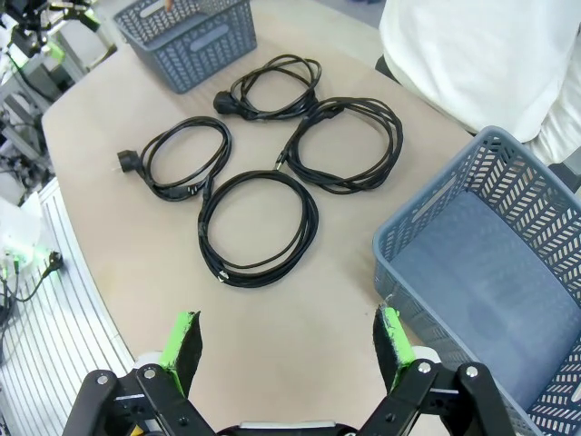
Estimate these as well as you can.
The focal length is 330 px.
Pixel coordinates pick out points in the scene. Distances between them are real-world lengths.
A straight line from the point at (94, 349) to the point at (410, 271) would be 59.4 centimetres long.
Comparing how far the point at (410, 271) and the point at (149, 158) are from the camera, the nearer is the point at (410, 271).
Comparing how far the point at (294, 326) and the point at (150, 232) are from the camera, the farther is the point at (150, 232).
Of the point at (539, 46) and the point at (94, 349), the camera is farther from the point at (94, 349).
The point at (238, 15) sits 52.3 centimetres from the camera.
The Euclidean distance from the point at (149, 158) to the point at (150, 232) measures 13.2 centimetres.
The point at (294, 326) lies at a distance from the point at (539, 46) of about 49.1 centimetres.
